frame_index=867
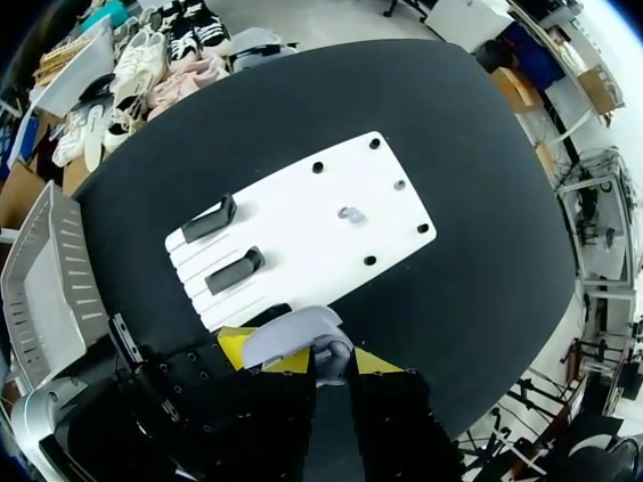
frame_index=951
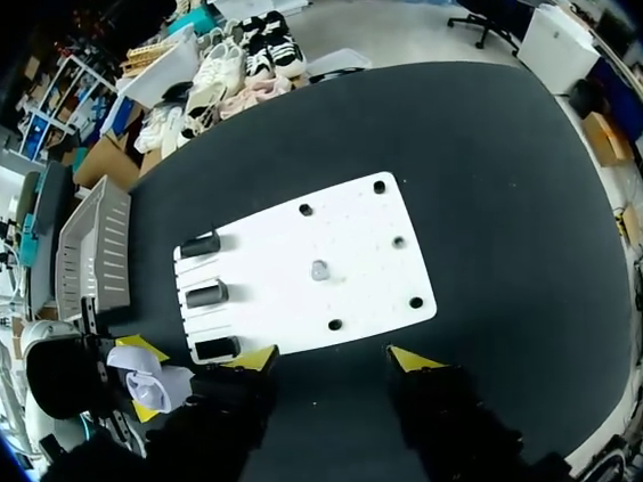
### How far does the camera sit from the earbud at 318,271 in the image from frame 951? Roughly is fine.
around 207 mm

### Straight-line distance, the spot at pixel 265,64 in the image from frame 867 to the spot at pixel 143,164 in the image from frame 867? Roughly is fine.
around 229 mm

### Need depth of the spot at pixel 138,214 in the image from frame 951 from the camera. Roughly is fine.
around 350 mm

